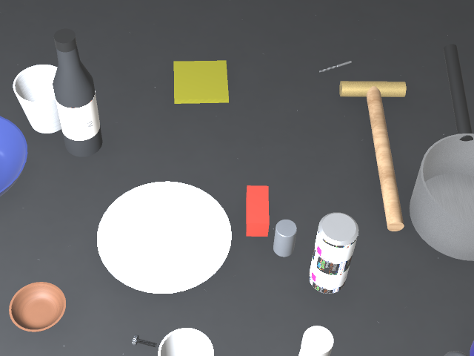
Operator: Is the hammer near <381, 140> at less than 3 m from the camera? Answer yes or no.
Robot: Yes.
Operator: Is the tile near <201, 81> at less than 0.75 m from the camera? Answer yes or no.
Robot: No.
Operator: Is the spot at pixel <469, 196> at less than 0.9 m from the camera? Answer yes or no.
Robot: No.
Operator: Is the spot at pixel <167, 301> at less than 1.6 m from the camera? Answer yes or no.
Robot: Yes.
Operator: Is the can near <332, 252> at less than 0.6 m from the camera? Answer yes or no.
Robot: No.
